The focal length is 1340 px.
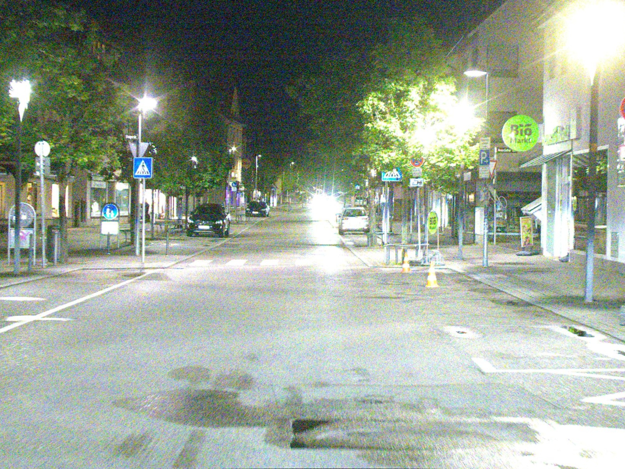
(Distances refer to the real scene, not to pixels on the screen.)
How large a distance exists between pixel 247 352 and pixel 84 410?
173 inches

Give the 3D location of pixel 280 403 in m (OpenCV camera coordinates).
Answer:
(-0.26, 1.36, 10.89)

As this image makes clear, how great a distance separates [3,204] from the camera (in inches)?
2614

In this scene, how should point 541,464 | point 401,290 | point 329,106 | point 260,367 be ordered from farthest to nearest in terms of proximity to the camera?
point 329,106
point 401,290
point 260,367
point 541,464

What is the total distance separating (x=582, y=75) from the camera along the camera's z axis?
36.4m

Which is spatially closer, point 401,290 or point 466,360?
point 466,360

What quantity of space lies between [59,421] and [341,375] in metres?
3.56

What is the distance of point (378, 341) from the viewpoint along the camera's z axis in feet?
52.7

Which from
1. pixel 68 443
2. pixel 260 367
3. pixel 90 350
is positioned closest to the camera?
pixel 68 443

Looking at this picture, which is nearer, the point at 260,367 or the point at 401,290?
the point at 260,367

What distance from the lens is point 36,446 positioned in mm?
8929

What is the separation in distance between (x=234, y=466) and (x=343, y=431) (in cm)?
157

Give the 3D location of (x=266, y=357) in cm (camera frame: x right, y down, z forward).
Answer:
(-50, 131, 1446)

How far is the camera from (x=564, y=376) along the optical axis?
12685 millimetres

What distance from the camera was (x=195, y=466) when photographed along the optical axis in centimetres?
824

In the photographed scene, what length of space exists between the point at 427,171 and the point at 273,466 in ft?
93.2

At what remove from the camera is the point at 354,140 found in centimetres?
5318

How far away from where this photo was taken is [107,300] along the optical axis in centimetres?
2316

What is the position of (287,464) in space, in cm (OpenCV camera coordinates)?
(-15, 140, 825)

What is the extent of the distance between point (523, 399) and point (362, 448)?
104 inches

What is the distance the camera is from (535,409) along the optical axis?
10624mm

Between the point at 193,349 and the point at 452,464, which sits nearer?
the point at 452,464

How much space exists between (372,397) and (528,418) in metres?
1.66
